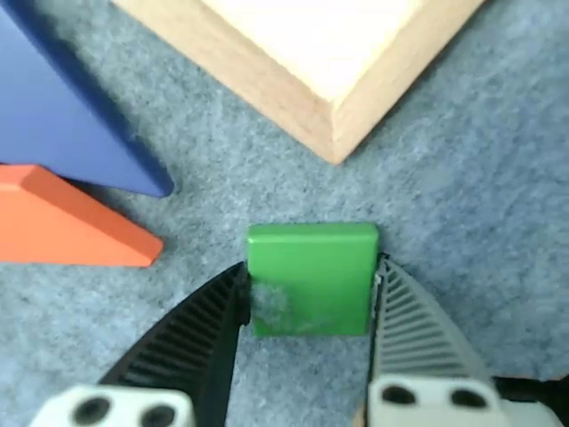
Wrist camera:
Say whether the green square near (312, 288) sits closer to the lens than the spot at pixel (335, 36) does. nope
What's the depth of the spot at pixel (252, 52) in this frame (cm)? 8.5 cm
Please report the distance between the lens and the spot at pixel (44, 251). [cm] 10.1 cm
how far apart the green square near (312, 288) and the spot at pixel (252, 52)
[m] 0.062 m
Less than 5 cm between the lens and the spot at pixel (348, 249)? nope
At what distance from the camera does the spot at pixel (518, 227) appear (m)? 0.113 m
